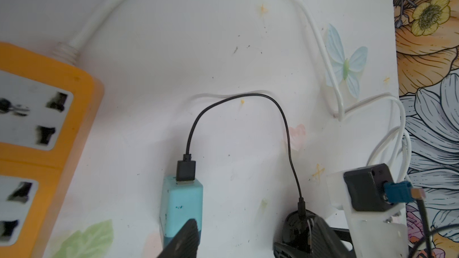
To get my fingers lined up with the black USB plug at <186, 169>, which way and how far do I move sideways? It's 5.7 cm left.
From fingertips to the pale blue adapter at <183, 202>, what's the distance? It's 7.3 cm.
How far forward, along the gripper's axis, is the black USB plug at <186, 169> from the tips of the jaws? 6.0 cm.
